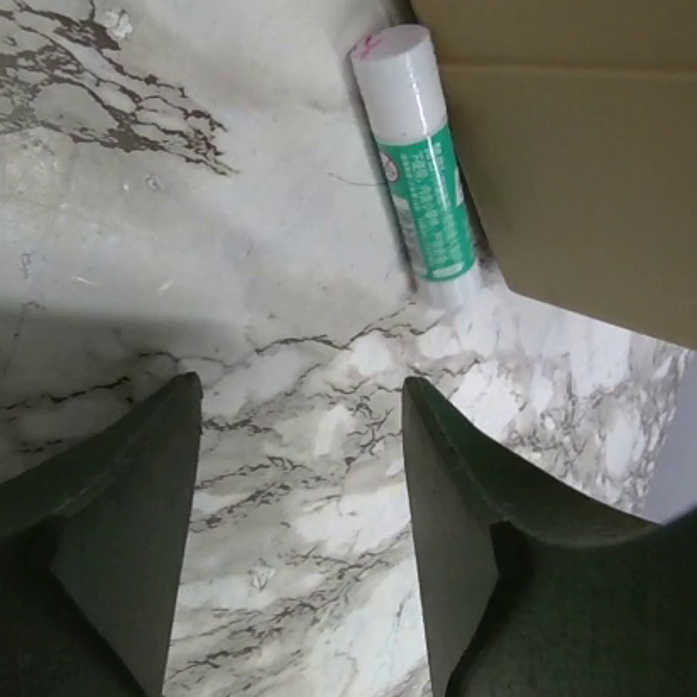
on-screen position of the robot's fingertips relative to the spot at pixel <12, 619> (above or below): above
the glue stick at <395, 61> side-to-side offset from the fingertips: right: 2 centimetres
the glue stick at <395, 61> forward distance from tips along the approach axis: 6 centimetres
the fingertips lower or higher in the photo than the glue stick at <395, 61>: lower
